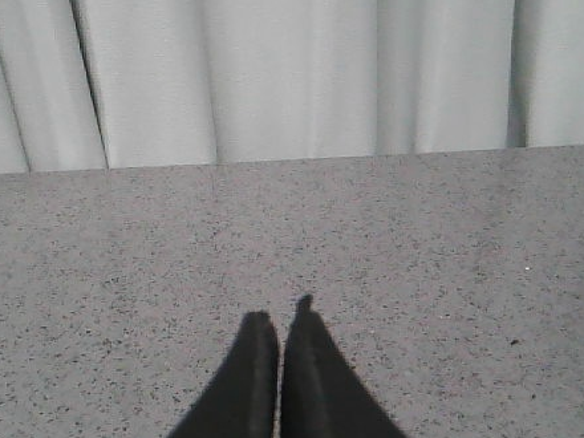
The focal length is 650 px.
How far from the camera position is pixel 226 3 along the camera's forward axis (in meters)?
0.581

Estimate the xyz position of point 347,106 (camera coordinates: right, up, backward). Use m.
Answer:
(0.052, 0.106, -0.612)

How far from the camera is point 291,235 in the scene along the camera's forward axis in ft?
1.713

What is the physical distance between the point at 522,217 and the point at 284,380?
19.08 inches

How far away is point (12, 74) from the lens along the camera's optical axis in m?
0.573

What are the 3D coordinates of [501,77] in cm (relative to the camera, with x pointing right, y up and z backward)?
(20.0, 13.6, -62.5)

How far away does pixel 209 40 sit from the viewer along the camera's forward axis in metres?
0.595

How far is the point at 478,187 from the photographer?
0.588 m

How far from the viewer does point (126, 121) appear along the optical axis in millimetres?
594

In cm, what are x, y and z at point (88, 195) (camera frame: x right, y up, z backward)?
(-17.9, 2.1, -57.3)

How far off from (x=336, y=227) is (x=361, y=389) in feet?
1.456

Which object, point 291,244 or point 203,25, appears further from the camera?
point 203,25

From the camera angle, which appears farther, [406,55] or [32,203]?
[406,55]

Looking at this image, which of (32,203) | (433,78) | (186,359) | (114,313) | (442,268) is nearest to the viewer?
(186,359)

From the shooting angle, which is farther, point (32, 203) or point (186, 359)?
point (32, 203)

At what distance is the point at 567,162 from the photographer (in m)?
0.628

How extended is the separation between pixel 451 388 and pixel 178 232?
0.797 ft

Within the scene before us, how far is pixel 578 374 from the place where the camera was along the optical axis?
39.7 cm

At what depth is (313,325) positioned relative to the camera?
10.7cm

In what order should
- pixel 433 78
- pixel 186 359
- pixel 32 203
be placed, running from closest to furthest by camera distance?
pixel 186 359, pixel 32 203, pixel 433 78

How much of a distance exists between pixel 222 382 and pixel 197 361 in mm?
326

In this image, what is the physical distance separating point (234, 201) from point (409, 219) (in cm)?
15.0

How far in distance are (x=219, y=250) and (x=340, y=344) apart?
0.134m
